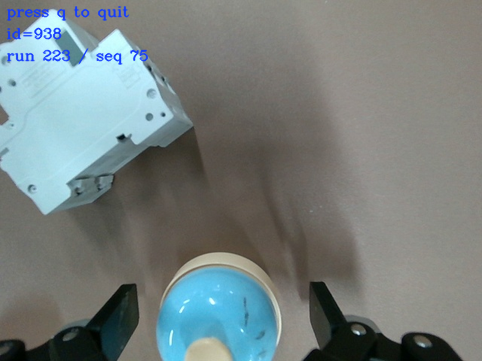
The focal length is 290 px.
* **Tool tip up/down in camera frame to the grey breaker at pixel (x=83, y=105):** up
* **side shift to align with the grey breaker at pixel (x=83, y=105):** left: 0.06 m
